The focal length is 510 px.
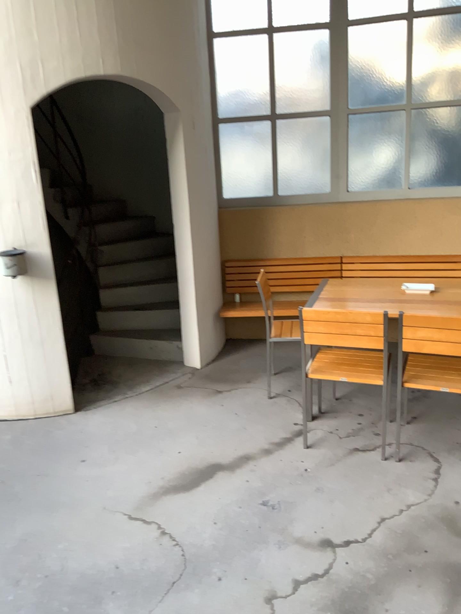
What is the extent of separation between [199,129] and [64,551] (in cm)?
326

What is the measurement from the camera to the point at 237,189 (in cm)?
471

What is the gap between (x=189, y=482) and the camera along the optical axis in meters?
2.63

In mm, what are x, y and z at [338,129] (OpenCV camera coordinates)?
(956, -1498, 4469)

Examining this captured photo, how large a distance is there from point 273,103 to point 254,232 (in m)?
1.15

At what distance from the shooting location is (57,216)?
194 inches

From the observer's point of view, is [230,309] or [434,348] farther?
[230,309]

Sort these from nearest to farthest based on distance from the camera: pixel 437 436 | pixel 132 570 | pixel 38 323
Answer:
pixel 132 570 < pixel 437 436 < pixel 38 323

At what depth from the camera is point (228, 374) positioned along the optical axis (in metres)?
4.07

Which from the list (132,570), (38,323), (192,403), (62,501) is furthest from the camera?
(192,403)

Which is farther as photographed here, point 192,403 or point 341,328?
point 192,403

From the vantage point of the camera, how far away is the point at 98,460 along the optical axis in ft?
9.45

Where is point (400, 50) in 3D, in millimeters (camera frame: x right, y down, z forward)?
(1401, -2043, 4164)

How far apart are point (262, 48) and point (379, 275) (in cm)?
220

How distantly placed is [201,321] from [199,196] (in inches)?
41.1

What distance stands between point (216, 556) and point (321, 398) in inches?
61.5

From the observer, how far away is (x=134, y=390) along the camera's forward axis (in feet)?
12.6

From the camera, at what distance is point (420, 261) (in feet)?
14.3

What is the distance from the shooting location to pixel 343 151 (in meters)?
4.51

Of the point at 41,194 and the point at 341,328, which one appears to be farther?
the point at 41,194

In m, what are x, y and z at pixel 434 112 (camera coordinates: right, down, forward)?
(1.71, -1.56, 4.24)

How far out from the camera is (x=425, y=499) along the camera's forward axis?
2.41 metres

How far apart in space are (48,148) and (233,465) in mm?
3424
